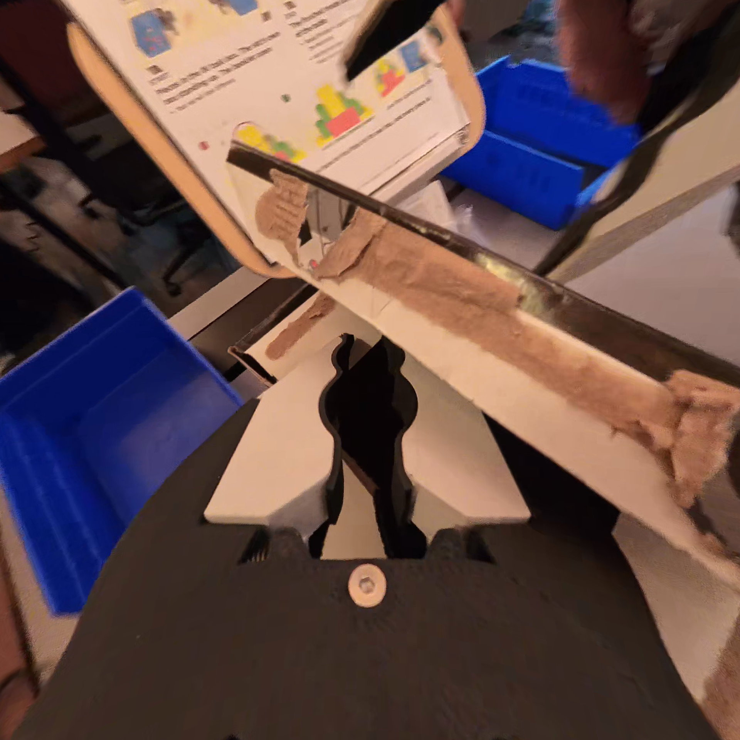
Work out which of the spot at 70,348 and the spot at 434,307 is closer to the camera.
the spot at 434,307
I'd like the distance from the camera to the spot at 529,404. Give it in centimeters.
6.3 cm
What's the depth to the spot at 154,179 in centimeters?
107.4 cm
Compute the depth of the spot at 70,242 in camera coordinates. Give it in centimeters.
143.9 cm
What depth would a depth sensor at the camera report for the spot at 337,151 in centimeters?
29.7 cm
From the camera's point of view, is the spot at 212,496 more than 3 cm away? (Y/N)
Y
